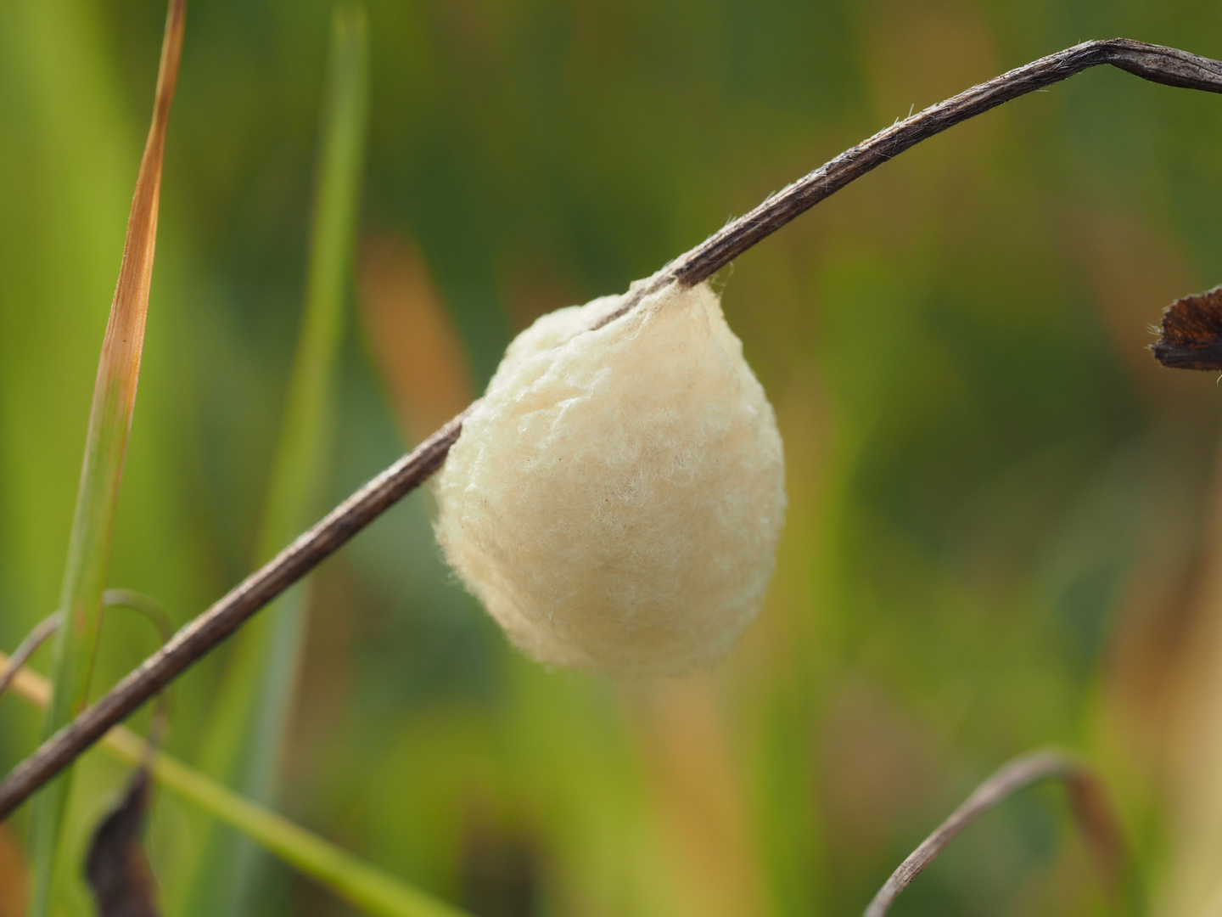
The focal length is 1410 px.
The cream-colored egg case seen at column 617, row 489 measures 9 millimeters across.
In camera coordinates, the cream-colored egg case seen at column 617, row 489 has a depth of 39 millimeters.
